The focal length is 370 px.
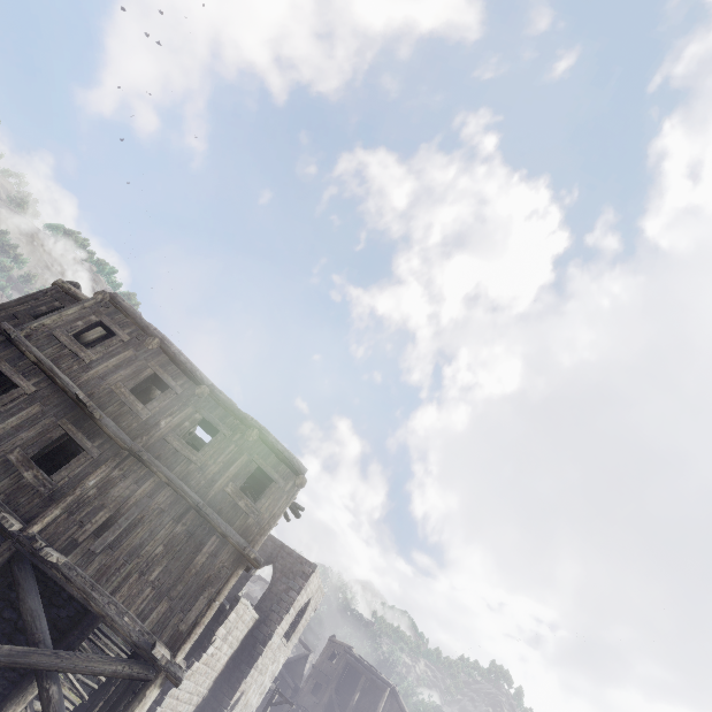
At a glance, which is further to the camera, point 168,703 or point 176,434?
point 168,703

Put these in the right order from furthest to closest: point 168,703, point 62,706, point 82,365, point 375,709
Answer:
point 375,709
point 168,703
point 82,365
point 62,706

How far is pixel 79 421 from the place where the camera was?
33.5 feet

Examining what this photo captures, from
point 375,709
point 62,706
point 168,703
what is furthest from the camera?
point 375,709

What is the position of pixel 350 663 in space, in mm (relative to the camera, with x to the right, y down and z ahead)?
(-649, 29206, 34944)

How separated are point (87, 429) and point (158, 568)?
4.21 meters

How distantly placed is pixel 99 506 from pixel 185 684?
1624 centimetres

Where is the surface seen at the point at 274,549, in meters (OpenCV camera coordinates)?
(-6.20, 14.51, 27.61)

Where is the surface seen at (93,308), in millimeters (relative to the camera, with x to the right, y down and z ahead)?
(-8367, -1480, 11762)

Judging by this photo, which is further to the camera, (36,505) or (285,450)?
(285,450)

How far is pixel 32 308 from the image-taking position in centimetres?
1295

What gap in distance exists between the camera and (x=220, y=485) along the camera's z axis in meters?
11.1

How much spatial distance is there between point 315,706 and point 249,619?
18.5m

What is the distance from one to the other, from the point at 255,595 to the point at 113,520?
176 feet

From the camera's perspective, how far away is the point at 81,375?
10.7 m

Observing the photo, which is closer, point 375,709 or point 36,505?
point 36,505

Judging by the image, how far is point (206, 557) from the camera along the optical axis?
10111mm

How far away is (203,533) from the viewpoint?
10.3 metres

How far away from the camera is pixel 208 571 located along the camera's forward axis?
1006 cm

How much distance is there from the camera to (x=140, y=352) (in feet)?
38.9

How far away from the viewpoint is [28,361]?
10245mm

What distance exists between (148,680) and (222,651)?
16048 millimetres

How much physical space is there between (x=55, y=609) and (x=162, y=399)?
5.97m
